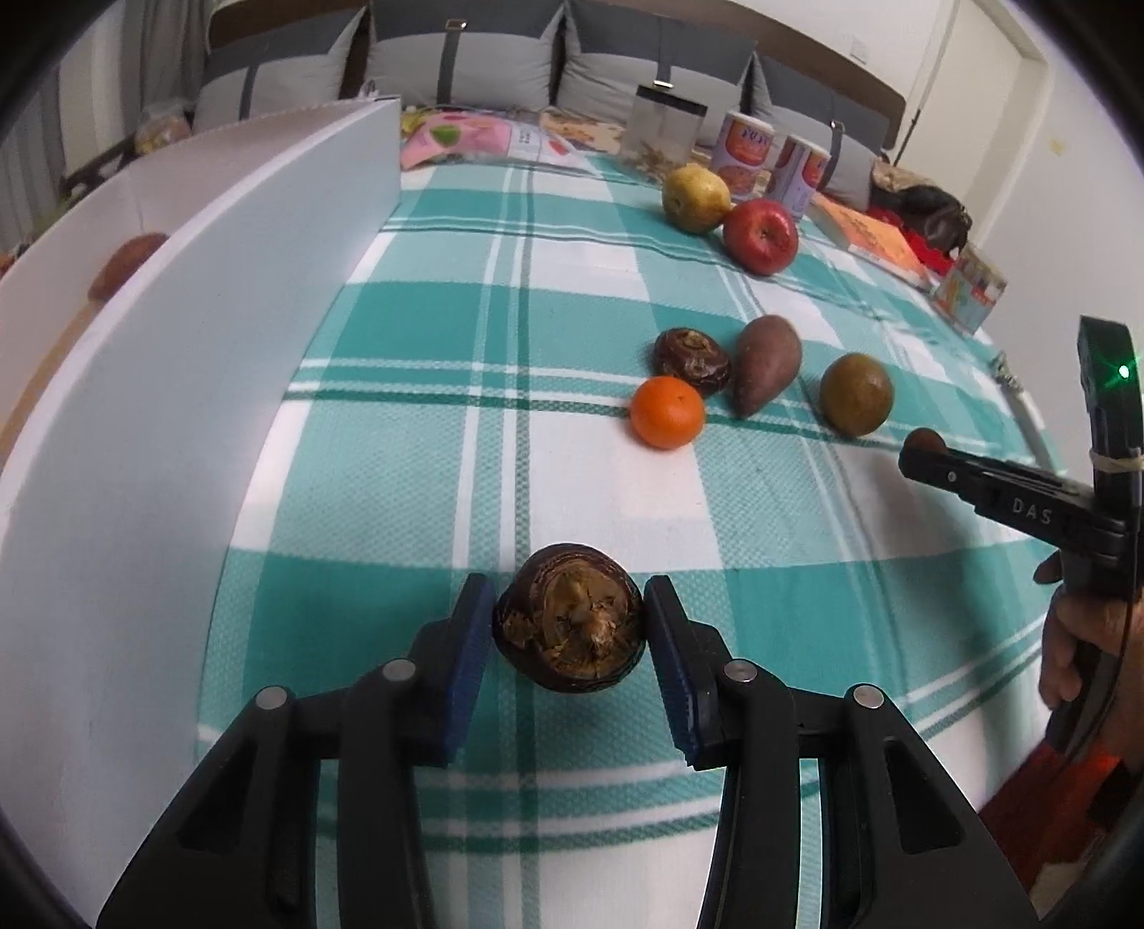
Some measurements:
If a lamp at the camera lit two equally pale objects, which would get less light, the yellow pear or the sweet potato? Answer: The yellow pear.
Sweeping the gripper from the image's left edge toward its right edge, which object does it meet first, the greenish-brown round fruit at <856, 394> or the orange tangerine at <666, 411>? Answer: The orange tangerine.
Relative to the red apple, does the greenish-brown round fruit at <856, 394> belong to the foreground or the background of the shot? Answer: The foreground.
If this photo were printed on thin paper and viewed from the printed side, on which side would the white box at <214, 344> be: left or right? Answer: Left.
Would tapping the red apple from the right move it closer to the middle of the image? Answer: Yes.
Suppose the photo fades out column by column, beginning on the right. Is the sweet potato gone before the middle of the picture? Answer: Yes.
